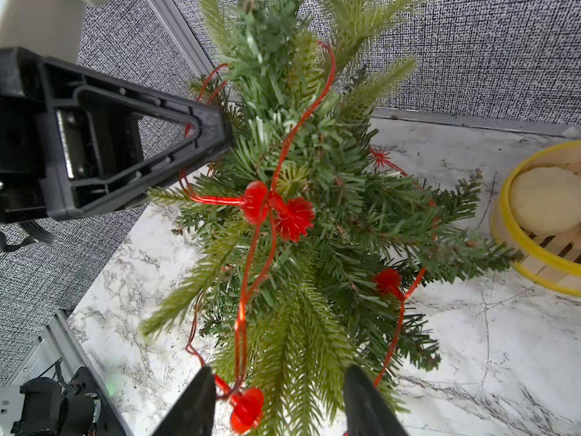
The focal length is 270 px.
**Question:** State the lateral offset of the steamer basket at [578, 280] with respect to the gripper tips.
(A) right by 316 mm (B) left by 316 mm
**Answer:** A

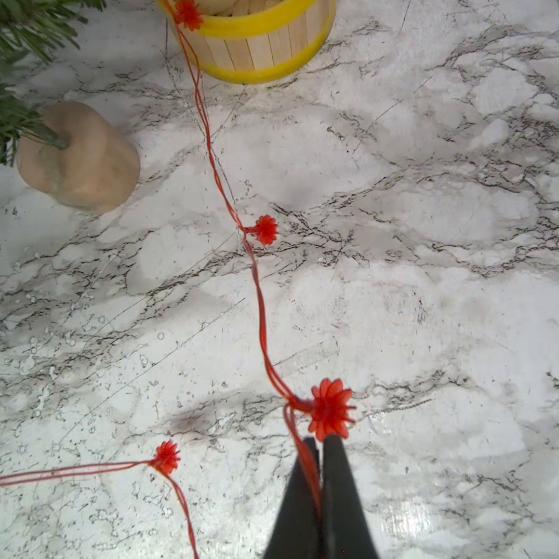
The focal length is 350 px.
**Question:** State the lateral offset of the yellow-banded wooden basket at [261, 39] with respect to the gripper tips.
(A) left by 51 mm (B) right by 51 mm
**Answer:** A

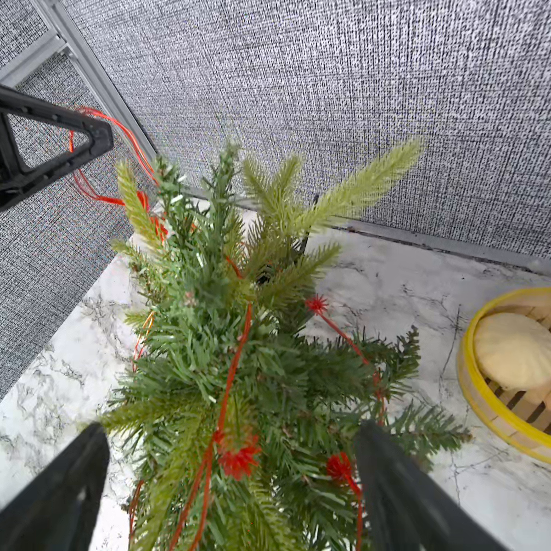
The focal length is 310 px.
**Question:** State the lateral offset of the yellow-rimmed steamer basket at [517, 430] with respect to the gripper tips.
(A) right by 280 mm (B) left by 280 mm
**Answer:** A

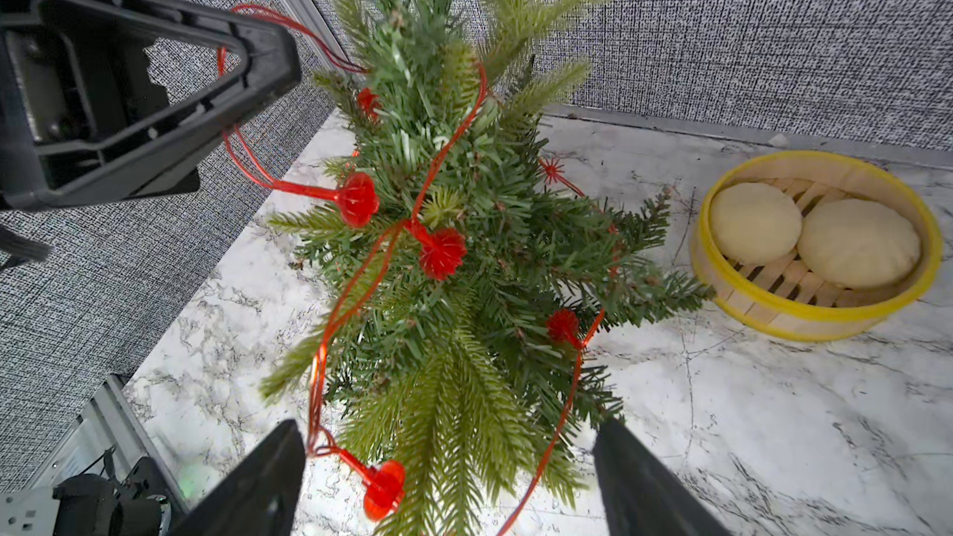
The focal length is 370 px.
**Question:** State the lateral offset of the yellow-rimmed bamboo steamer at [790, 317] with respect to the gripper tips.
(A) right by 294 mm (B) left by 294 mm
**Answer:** A

